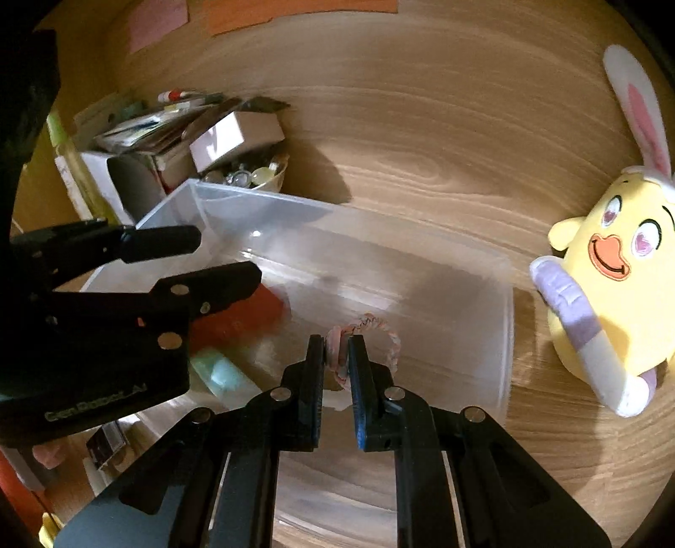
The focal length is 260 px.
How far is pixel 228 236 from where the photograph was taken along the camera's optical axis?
0.233 m

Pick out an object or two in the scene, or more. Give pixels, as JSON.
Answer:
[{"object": "pink braided hair tie", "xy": [380, 333]}, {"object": "clear plastic bin", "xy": [504, 337]}]

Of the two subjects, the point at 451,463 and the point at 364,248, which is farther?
the point at 364,248

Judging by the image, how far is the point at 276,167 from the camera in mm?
228

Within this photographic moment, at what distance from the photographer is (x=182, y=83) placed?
0.736 feet

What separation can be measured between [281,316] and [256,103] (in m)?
0.196

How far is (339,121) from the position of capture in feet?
0.723

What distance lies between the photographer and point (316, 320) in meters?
0.196

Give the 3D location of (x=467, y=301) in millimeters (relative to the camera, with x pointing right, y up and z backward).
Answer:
(95, -15, -166)

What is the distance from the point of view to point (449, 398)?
15.2cm

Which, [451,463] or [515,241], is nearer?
[451,463]

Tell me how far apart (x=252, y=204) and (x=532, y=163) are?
0.244 m

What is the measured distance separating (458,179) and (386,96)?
103 mm

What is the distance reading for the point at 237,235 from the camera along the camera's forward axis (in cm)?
22.3

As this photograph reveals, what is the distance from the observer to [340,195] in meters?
0.285

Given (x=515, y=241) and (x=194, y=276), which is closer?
(x=194, y=276)

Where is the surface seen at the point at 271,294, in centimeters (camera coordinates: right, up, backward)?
(-3.9, -0.9, -16.4)

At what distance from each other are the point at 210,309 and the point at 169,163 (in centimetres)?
21.1
